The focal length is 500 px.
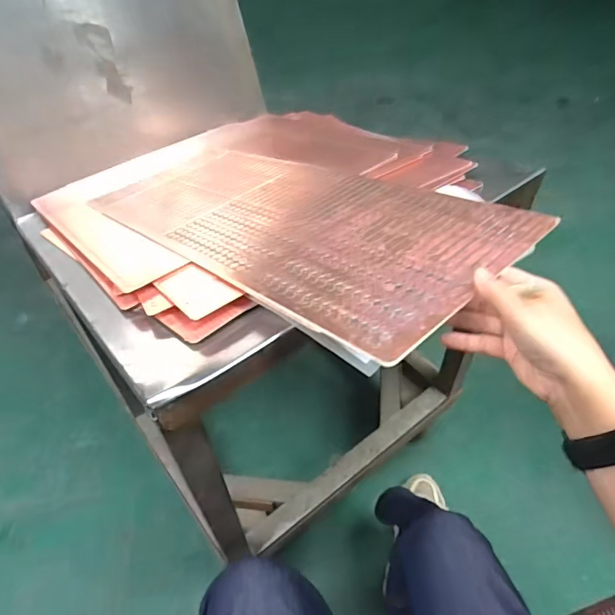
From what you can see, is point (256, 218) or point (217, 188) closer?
point (256, 218)

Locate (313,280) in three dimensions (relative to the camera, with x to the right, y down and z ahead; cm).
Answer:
(0.6, -2.6, 46.9)

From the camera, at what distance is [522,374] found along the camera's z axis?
383 millimetres

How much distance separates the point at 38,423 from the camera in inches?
47.20

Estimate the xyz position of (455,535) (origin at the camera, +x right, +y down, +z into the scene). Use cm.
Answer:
(17.0, 26.1, 57.0)

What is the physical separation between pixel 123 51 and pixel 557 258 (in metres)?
1.363

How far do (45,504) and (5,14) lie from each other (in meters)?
0.925

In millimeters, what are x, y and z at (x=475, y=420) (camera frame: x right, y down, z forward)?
(357, 240, 1058)

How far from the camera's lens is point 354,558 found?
3.239 feet

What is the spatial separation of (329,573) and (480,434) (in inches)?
16.47

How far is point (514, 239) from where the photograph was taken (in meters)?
0.463

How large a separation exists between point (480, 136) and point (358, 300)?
1736 millimetres

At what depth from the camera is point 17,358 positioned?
4.249 ft

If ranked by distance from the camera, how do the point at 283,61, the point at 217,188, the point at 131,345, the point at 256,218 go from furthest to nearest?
the point at 283,61, the point at 217,188, the point at 256,218, the point at 131,345

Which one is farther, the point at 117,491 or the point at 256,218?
the point at 117,491

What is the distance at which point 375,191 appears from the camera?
0.594 m

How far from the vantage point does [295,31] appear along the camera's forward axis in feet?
6.427

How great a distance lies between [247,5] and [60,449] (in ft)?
5.373

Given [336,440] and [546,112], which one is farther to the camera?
[546,112]

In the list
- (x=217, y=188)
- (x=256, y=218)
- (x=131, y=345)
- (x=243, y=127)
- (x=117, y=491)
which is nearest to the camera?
(x=131, y=345)

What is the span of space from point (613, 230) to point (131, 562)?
61.71 inches

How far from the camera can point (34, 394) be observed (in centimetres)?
124.4

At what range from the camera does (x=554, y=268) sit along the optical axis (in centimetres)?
157.8
